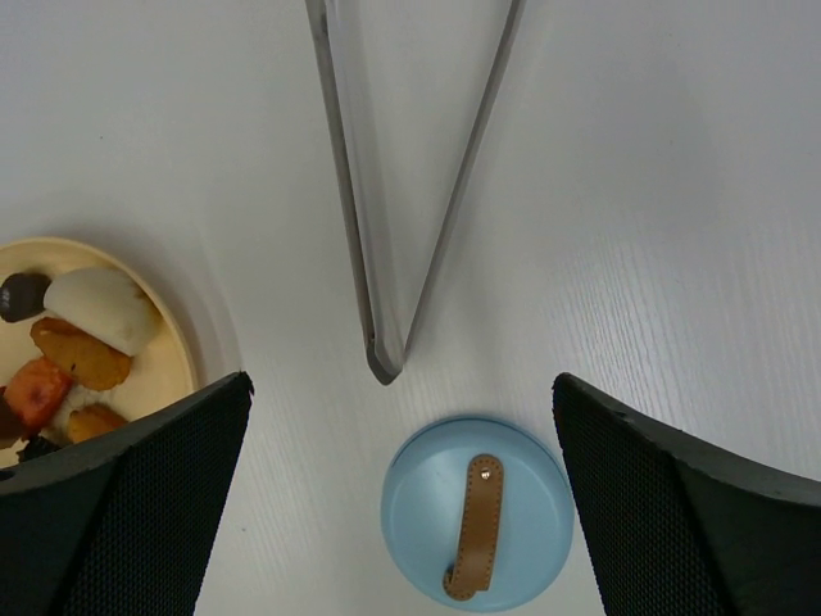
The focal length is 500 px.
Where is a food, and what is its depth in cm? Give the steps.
Position in the image: (98, 366)
Edges: (31, 329), (122, 380)
Size in the image = sqrt((122 - 31)**2 + (380 - 329)**2) = 104 px
True size ~ 6.6 cm
Distance = focal length * true size / size in the image = 500 * 6.6 / 104 = 31.7 cm
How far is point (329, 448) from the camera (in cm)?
30.4
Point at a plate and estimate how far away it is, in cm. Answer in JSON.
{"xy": [160, 379], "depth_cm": 31.5}
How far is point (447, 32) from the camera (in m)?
0.276
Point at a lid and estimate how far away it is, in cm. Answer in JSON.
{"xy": [429, 474], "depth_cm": 27.7}
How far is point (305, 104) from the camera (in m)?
0.292
